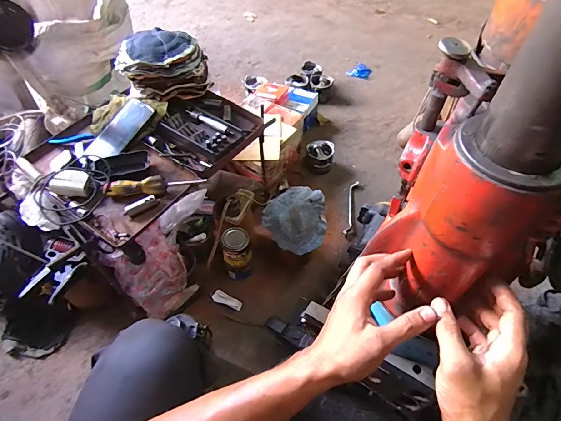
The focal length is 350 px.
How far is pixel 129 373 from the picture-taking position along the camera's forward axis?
418mm

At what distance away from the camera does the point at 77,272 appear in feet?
2.643

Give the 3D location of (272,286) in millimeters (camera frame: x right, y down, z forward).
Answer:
(-21, 204, 946)

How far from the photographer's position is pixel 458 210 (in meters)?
0.298

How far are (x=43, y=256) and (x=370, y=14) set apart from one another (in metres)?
1.921

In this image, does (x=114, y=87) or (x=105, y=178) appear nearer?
(x=105, y=178)

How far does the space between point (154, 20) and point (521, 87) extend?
2.193 meters

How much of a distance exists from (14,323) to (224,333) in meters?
0.538

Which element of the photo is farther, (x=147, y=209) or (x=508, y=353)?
(x=147, y=209)

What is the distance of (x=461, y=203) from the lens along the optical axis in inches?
11.46

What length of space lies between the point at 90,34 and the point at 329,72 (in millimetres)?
976

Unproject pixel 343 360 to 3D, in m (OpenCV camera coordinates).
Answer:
(0.059, 0.140, 0.330)

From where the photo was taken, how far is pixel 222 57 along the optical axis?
1726mm

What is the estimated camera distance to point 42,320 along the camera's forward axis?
0.890 m

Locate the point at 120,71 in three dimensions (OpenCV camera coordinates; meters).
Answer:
(-0.361, -0.314, 0.796)

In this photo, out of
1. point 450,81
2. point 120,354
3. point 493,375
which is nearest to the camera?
point 493,375

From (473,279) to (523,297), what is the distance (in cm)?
71.7

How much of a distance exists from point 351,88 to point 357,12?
725 mm

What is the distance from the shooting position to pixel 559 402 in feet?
2.288

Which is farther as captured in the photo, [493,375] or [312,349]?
[312,349]

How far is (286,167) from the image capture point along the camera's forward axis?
121.3 centimetres

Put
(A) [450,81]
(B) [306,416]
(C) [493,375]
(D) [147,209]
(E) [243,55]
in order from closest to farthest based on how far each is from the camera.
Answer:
(C) [493,375], (A) [450,81], (D) [147,209], (B) [306,416], (E) [243,55]

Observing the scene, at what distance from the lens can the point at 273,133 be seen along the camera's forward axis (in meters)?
1.055
